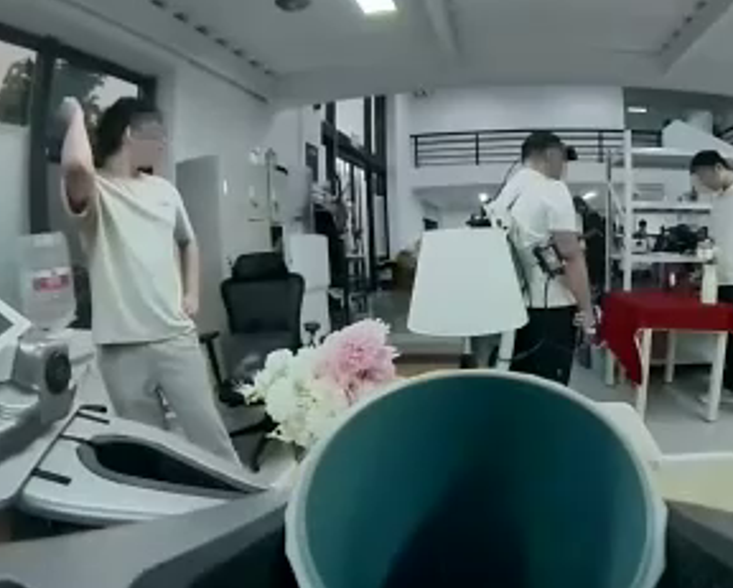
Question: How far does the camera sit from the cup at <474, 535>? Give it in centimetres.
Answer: Approx. 9.8 cm

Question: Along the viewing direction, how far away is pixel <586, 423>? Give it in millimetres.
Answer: Approx. 73 mm

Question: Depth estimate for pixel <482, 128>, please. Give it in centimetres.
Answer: Approx. 506.6 cm

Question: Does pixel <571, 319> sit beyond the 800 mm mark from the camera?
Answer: Yes

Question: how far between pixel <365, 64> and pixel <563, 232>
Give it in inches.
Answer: Approx. 117.9 in

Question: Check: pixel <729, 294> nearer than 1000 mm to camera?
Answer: No

